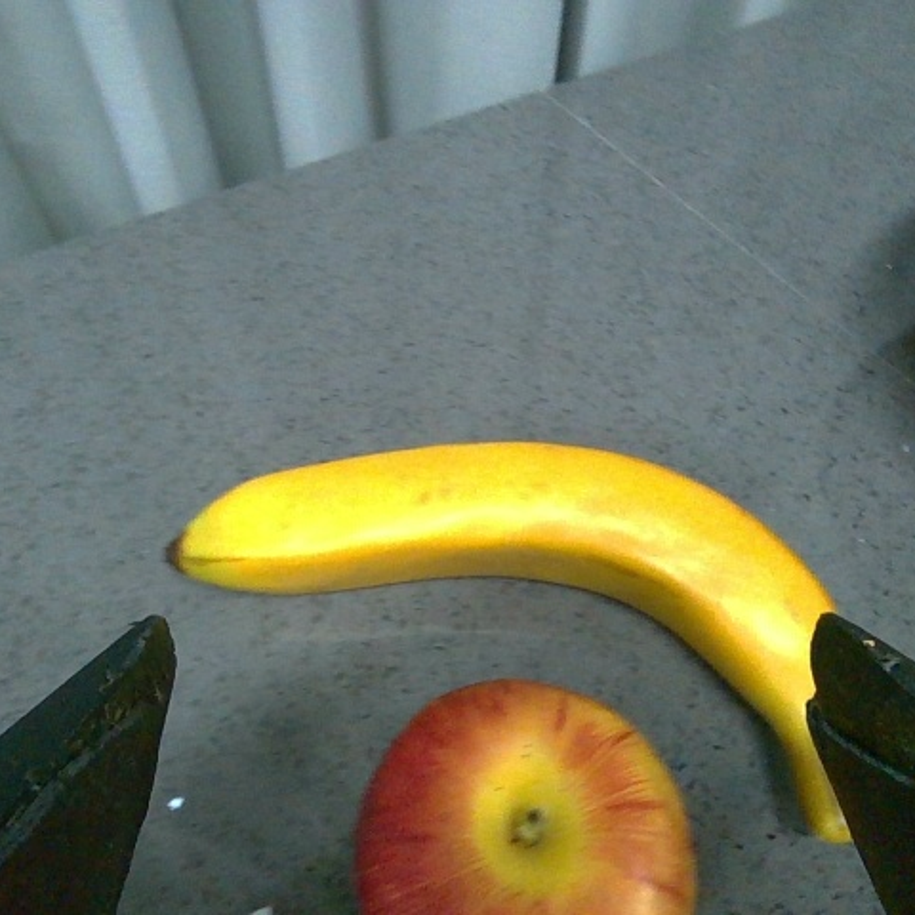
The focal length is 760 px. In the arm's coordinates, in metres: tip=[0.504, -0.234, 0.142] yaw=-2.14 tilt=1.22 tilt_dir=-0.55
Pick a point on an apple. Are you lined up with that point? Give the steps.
Apple: at (517, 801)
Going straight down, the gripper lands at: (463, 759)
Gap right in the picture ~ 0.010 m
Gap up in the picture ~ -0.007 m
Picture right, in the arm's axes = (cos(yaw), sin(yaw)) = (cos(-2.14), sin(-2.14)) = (-0.539, -0.842)
Picture up, in the arm's axes = (-sin(yaw), cos(yaw)) = (0.842, -0.539)
Move = gap right * picture right + gap up * picture up = 0.010 * (-0.539, -0.842) + (-0.007) * (0.842, -0.539) = (-0.011, -0.005) m
Target = tip + move = (0.504, -0.234) + (-0.011, -0.005) = (0.493, -0.239) m
Distance to move = sqrt((-0.011)**2 + (-0.005)**2) = 0.012 m
Lined up (within 0.02 m)? 0.012 < 0.02, so yes
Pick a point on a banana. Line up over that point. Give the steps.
Banana: at (614, 525)
Going straight down, the gripper lands at: (463, 759)
Gap right in the picture ~ 0.043 m
Gap up in the picture ~ 0.070 m
Picture right, in the arm's axes = (cos(yaw), sin(yaw)) = (cos(-2.14), sin(-2.14)) = (-0.539, -0.842)
Picture up, in the arm's axes = (-sin(yaw), cos(yaw)) = (0.842, -0.539)
Move = gap right * picture right + gap up * picture up = 0.043 * (-0.539, -0.842) + 0.070 * (0.842, -0.539) = (0.036, -0.074) m
Target = tip + move = (0.504, -0.234) + (0.036, -0.074) = (0.540, -0.308) m
Distance to move = sqrt(0.036**2 + (-0.074)**2) = 0.082 m
Already lined up (within 0.02 m)? 0.082 >= 0.02, so no
